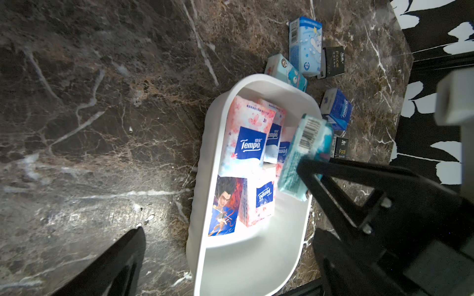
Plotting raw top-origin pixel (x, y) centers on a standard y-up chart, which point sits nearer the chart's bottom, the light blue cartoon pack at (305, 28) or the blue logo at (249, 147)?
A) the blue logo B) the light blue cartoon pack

B

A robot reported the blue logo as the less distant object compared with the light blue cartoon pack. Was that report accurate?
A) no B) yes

B

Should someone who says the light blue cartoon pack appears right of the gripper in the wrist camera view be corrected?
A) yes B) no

B

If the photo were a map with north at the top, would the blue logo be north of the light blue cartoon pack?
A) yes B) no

B

